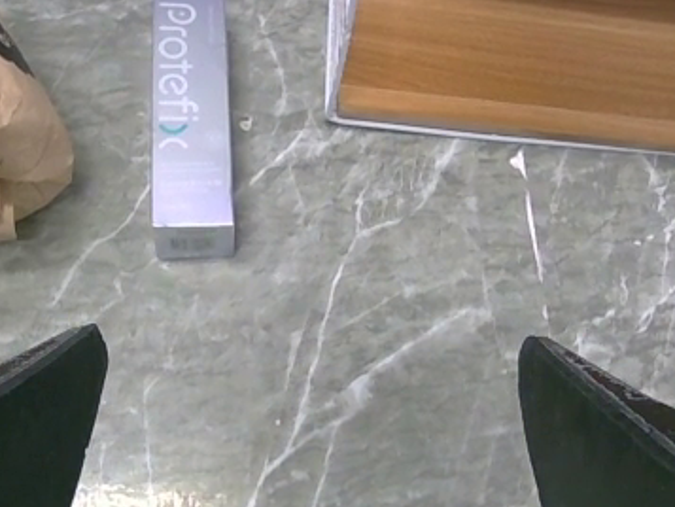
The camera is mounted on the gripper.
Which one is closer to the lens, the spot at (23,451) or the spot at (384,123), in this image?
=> The spot at (23,451)
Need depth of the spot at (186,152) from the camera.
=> 40.4 centimetres
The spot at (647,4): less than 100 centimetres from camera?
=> Yep
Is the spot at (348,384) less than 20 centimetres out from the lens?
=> Nope
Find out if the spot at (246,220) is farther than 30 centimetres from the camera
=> Yep
